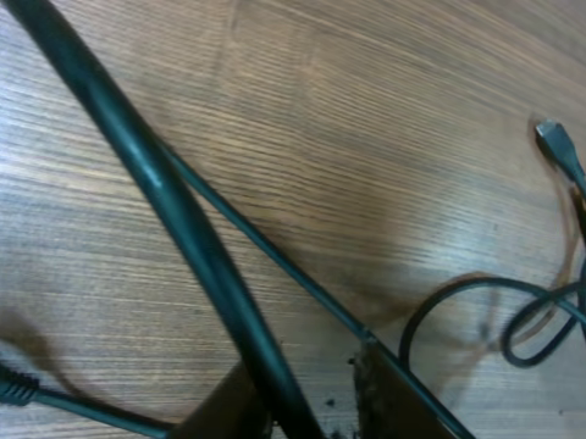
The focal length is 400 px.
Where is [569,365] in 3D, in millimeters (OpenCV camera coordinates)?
(194, 103, 262)

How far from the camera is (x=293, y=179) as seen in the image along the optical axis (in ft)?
0.60

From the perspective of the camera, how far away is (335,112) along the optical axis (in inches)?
7.44

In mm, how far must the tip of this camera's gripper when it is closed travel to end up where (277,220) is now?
94

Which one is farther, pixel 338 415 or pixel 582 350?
pixel 582 350

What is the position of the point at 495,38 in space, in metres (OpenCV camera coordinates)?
(0.118, -0.106, 0.222)

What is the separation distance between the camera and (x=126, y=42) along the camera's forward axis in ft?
0.51

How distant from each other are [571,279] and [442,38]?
186 mm

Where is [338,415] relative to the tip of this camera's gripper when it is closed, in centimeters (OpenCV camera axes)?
(1.8, 6.6, 10.4)

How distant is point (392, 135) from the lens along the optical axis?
7.92 inches

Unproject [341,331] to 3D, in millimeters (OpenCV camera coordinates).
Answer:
(24, 56, 197)

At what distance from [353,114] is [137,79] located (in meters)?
0.10

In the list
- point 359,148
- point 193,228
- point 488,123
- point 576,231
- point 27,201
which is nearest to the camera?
point 193,228

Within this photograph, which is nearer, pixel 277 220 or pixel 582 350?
pixel 277 220

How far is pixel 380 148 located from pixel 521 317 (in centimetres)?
14.9

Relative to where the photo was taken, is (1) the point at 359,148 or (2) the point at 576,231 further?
(2) the point at 576,231

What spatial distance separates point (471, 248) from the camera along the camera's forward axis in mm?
224

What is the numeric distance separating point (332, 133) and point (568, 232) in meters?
0.19

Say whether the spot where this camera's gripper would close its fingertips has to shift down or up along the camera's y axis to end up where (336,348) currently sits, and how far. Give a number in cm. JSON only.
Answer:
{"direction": "down", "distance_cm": 3.0}

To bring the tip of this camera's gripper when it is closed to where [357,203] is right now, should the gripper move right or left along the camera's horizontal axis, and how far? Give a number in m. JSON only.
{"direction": "right", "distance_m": 0.026}

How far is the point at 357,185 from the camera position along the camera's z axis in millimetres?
195

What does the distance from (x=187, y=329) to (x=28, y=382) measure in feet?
0.19

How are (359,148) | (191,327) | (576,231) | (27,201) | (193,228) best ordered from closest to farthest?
(193,228) < (27,201) < (191,327) < (359,148) < (576,231)

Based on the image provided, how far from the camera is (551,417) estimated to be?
25.9cm

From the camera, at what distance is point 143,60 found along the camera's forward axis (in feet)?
0.52

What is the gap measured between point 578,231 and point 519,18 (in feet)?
0.48

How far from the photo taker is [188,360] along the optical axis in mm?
171
